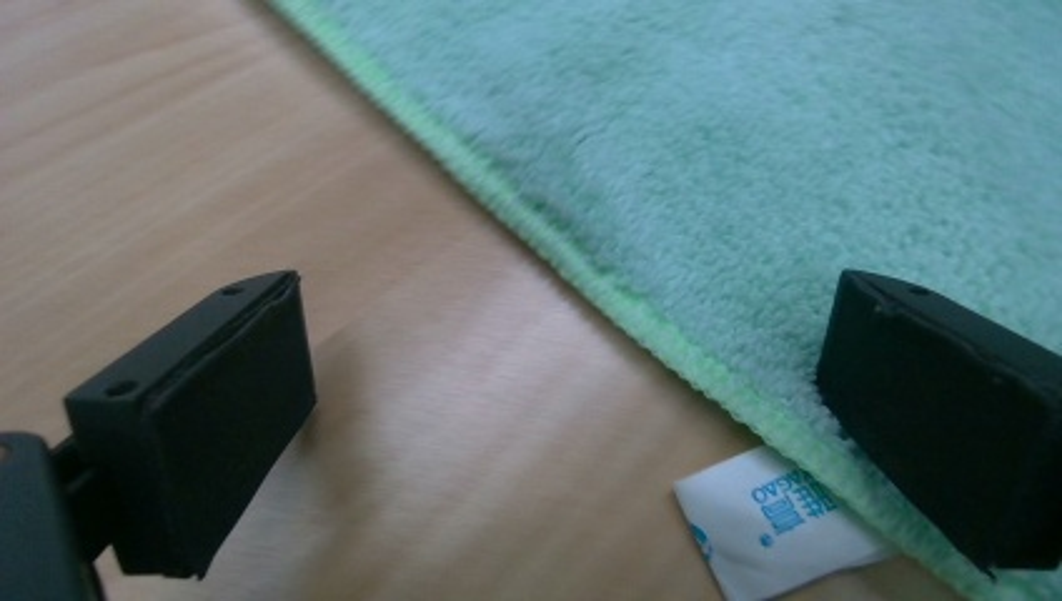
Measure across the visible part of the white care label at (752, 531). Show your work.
True span ≈ 2.2 cm
Edge pixels: (701, 553), (830, 498)
Apparent span = √((830 − 701)² + (553 − 498)²) = 140 px
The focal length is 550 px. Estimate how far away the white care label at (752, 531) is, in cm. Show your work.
Distance = focal length × true span / apparent span = 550 × 2.2 / 140 = 8.6 cm
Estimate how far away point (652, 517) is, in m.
0.091
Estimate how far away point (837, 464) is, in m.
0.083
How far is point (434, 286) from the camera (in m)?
0.107
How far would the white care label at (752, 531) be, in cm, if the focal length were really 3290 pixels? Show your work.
Distance = focal length × true span / apparent span = 3290 × 2.2 / 140 = 51.7 cm
